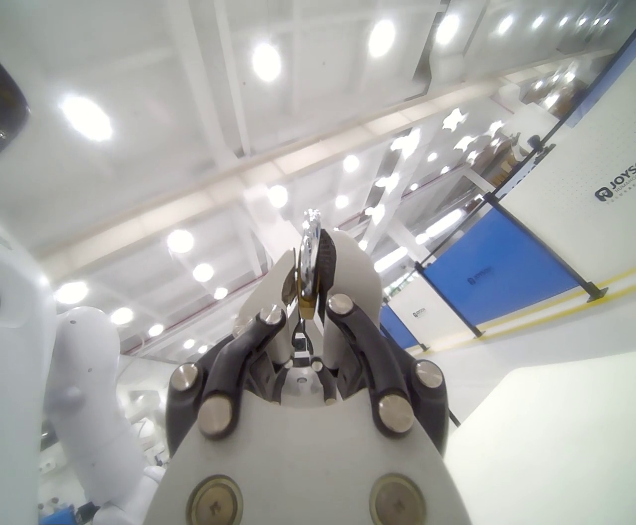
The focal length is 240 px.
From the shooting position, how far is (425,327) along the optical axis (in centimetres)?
389.2

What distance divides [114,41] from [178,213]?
1.60 metres

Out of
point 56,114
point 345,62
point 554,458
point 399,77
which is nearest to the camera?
point 554,458

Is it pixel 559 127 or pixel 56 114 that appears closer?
pixel 559 127

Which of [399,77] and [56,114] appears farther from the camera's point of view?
[399,77]

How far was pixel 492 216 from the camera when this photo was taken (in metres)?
2.21

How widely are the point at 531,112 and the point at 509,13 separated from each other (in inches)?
69.45

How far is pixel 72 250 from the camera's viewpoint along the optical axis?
2.49 m

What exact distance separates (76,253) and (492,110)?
727.5 cm

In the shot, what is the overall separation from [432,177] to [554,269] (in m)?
4.17

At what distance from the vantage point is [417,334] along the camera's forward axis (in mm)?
4151

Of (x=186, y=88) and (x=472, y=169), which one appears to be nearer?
(x=186, y=88)

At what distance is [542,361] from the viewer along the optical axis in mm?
1633

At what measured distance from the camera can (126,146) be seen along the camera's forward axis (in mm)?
2388

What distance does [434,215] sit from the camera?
630.7 cm

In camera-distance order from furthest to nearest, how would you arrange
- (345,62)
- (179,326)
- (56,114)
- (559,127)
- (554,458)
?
(179,326)
(345,62)
(56,114)
(559,127)
(554,458)

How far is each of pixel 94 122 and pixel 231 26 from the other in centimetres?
155.1

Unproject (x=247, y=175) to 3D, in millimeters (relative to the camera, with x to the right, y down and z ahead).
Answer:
(-823, -991, 3022)

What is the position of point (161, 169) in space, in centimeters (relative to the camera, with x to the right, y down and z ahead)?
(-176.1, -99.3, 275.3)

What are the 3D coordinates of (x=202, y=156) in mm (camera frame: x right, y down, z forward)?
(-1336, -1196, 2896)

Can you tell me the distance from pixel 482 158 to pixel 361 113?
373.8cm

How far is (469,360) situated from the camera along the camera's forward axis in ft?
8.66

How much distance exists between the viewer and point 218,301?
5.02 m
